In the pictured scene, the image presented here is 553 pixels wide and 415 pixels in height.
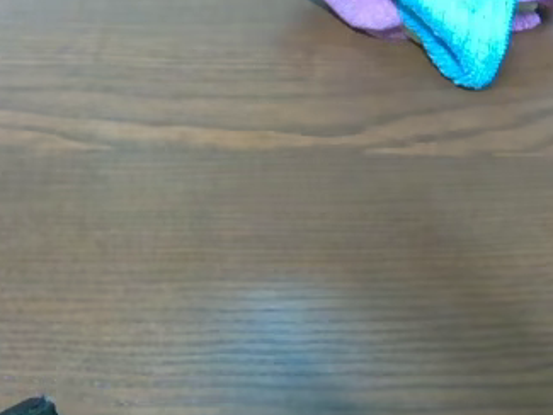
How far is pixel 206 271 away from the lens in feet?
0.854

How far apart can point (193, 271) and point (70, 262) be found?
2.25 inches

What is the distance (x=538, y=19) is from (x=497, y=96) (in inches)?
3.80

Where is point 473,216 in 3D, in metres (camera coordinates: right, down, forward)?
(0.103, 0.005, 0.280)

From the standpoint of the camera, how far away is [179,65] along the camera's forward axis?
0.367 metres

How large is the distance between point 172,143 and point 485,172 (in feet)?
0.577

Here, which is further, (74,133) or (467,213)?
(74,133)

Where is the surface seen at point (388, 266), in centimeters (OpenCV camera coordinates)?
(5.4, 2.8, 26.0)

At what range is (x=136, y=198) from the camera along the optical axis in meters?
0.291

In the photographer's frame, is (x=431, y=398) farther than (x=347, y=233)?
No

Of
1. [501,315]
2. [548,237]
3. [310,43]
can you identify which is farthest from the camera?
[310,43]

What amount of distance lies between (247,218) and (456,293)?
10.9cm

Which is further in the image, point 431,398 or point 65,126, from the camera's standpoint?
point 65,126

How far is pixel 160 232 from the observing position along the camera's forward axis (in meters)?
0.276

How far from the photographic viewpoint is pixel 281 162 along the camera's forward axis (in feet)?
1.010

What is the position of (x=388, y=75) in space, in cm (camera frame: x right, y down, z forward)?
(7.4, -8.5, 36.1)

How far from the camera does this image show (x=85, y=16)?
0.406 m

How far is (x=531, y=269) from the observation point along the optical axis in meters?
0.258

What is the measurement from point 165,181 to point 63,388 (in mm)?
117

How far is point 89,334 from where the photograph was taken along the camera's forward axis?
23.9 cm

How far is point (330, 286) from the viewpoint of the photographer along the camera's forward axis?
25.3cm

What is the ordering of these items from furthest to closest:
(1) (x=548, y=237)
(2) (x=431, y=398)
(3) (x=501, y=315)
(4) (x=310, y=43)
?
1. (4) (x=310, y=43)
2. (1) (x=548, y=237)
3. (3) (x=501, y=315)
4. (2) (x=431, y=398)

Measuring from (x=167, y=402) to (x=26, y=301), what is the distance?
0.270ft
